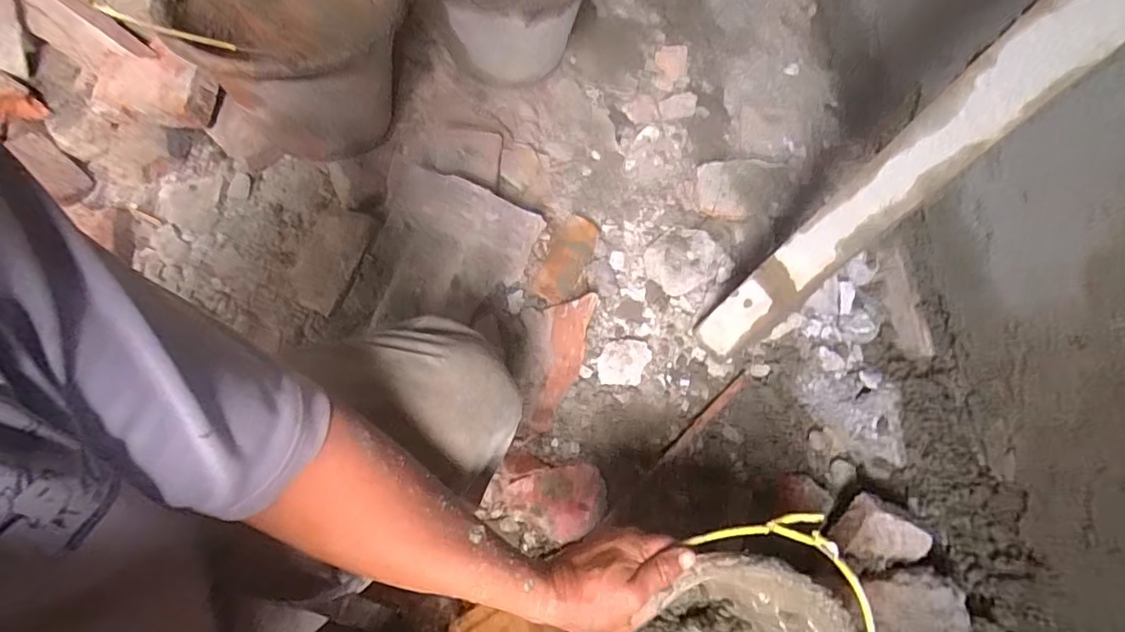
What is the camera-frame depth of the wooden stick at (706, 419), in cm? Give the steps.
Edge pixels: (747, 372), (655, 470)
True span parallel to the image plane ≈ 17.8 cm
Apparent span = √((747 − 655)² + (470 − 372)²) = 134 px
Focal length ≈ 550 px
Distance from the camera = focal length × true span / apparent span = 550 × 17.8 / 134 = 73.1 cm
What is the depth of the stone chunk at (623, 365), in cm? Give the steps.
Edge pixels: (595, 361), (651, 361)
True span parallel to the image plane ≈ 7.5 cm
Apparent span = 651 − 595 = 56 px
Distance from the camera = focal length × true span / apparent span = 550 × 7.5 / 56 = 73.7 cm
